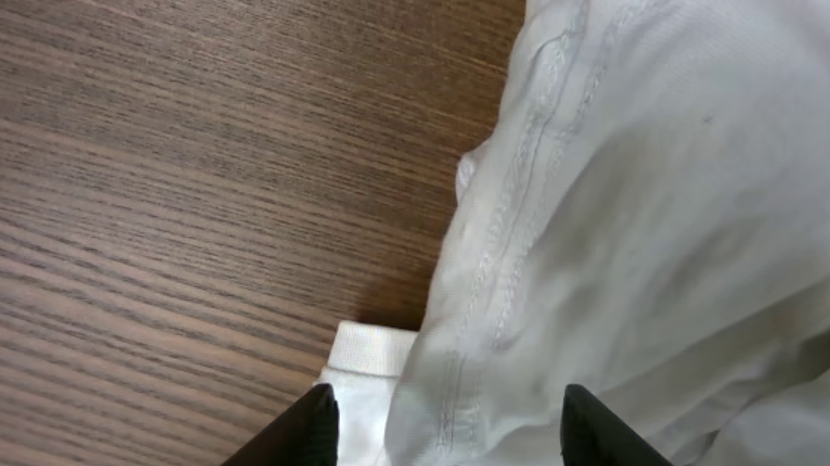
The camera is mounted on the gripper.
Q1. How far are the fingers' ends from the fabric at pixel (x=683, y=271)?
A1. 82 mm

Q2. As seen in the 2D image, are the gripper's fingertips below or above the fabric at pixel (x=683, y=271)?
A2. below

